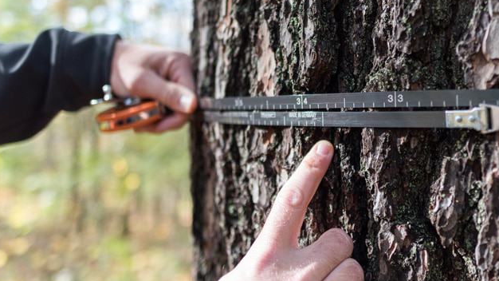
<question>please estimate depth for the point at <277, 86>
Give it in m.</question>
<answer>0.456</answer>
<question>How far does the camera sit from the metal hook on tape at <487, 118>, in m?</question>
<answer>0.366</answer>
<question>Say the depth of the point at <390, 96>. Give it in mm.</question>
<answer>394</answer>
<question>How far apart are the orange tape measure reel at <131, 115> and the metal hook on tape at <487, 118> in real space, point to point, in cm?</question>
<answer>32.3</answer>
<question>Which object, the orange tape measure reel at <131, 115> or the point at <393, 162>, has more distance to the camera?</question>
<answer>orange tape measure reel at <131, 115></answer>
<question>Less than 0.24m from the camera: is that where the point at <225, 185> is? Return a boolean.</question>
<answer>false</answer>
